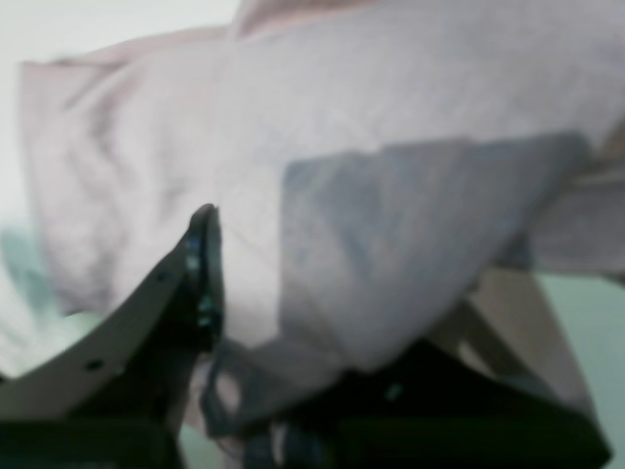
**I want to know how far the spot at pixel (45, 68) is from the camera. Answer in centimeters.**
Somewhere near 20.0 centimeters.

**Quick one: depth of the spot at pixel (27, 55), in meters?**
I'd estimate 0.216 meters.

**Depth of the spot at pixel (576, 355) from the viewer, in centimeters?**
It's about 16.0 centimeters away.

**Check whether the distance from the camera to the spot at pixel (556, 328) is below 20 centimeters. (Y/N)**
Y

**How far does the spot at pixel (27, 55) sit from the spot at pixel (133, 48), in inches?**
They're about 4.0 inches apart.

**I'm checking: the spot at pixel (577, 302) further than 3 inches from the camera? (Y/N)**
Y

